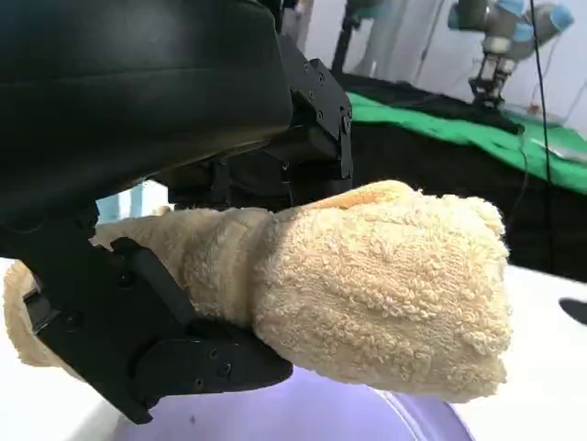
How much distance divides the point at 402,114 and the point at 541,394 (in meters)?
0.640

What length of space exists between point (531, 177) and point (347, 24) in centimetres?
46.4

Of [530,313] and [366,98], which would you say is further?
[366,98]

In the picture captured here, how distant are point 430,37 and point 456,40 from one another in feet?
0.378

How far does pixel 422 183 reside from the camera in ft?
2.522

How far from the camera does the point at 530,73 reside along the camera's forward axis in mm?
1458

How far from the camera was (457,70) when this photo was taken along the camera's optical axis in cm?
165.9

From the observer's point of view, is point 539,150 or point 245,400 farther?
point 539,150

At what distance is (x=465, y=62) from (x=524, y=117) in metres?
0.589

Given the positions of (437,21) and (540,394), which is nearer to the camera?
(540,394)

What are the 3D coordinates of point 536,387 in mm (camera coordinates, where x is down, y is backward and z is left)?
(134, -289, -192)

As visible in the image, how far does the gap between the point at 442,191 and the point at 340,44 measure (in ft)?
1.194

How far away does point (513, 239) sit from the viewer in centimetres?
75.3

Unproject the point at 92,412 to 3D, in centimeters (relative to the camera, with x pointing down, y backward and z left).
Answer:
(11.2, -20.9, 12.0)

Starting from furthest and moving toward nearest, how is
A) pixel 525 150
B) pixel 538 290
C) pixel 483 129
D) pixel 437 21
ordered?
1. pixel 437 21
2. pixel 483 129
3. pixel 525 150
4. pixel 538 290

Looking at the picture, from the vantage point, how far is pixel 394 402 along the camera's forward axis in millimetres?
242

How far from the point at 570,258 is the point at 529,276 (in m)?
0.383

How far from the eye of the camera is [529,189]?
0.709 metres

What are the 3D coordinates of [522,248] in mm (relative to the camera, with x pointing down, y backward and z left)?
(56, -754, -472)

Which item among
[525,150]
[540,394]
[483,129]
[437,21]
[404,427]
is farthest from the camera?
[437,21]

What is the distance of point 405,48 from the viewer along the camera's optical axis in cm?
171.4

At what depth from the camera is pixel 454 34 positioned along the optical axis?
5.298 ft

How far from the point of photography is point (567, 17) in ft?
3.371
